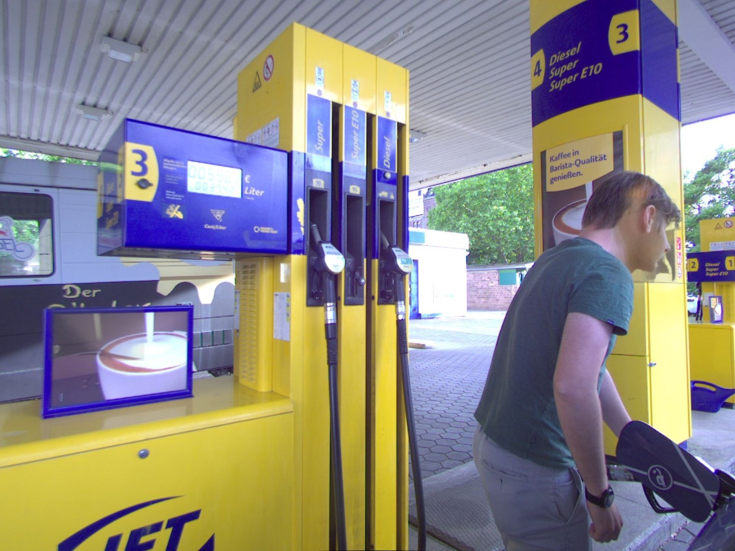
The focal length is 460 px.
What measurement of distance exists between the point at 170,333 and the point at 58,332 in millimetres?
1008

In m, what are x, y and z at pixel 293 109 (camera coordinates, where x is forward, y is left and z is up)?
(1.67, 0.27, 0.59)

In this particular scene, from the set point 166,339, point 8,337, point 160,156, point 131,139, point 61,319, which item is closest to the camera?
point 131,139

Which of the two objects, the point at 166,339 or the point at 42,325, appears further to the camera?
the point at 166,339

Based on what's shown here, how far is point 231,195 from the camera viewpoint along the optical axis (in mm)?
1307

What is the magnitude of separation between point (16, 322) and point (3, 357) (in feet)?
1.03

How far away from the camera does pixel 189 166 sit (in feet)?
4.72

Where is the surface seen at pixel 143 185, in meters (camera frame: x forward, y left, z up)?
(1.26, 0.61, 0.24)

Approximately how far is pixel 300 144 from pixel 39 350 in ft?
13.3

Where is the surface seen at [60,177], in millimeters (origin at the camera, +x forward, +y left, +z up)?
(4587, 3038, 938)

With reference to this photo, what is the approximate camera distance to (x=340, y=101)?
145 cm

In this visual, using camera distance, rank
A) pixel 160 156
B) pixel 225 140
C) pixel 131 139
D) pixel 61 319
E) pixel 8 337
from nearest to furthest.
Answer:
pixel 131 139 → pixel 160 156 → pixel 225 140 → pixel 8 337 → pixel 61 319

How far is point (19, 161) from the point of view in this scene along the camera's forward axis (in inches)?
174

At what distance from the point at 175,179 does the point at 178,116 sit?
251mm

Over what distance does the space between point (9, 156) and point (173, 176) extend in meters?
4.34

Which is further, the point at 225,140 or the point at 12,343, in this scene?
the point at 12,343

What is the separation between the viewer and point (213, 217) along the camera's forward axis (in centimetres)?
152

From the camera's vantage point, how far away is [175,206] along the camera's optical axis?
1430 millimetres

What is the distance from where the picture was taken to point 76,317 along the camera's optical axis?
14.6 feet

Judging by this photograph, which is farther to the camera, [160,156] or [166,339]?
[166,339]

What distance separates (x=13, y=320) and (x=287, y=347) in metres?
7.00

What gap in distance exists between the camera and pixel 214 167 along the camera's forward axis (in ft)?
5.05

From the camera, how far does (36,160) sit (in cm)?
452
